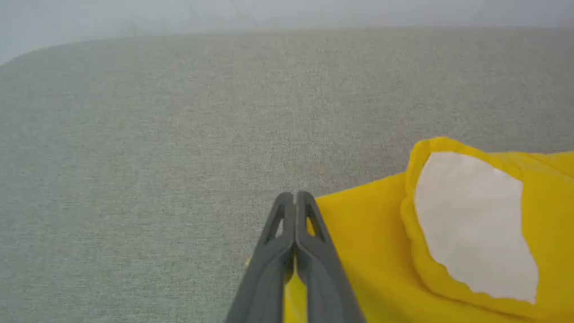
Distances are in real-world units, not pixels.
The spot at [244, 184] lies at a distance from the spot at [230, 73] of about 12.6 cm.
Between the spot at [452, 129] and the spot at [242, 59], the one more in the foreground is the spot at [452, 129].
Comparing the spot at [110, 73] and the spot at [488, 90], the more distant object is the spot at [110, 73].
